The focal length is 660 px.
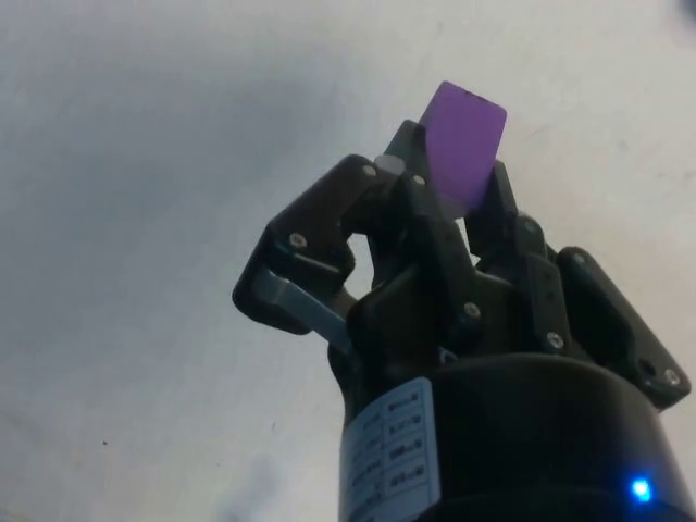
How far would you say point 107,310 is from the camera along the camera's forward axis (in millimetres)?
435

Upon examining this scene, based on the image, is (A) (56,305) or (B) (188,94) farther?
(A) (56,305)

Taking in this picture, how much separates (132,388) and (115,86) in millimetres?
224

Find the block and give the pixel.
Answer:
[462,146]

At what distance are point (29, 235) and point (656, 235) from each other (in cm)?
38.1

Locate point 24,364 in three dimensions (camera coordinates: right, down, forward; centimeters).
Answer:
(-22.5, 6.4, 46.1)

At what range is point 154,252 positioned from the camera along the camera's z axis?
410 mm

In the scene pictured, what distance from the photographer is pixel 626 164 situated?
382 millimetres

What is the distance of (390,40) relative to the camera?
33.8 centimetres

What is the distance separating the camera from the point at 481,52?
0.343m

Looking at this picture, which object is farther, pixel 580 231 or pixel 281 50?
pixel 580 231

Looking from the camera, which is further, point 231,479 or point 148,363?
point 231,479

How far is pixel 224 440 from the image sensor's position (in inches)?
20.11

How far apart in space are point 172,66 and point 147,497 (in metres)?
0.362

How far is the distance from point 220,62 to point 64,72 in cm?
8.0

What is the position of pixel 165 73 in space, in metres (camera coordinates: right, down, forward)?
(-0.096, -0.103, 0.346)

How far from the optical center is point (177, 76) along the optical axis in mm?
347

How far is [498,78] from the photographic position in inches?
13.81
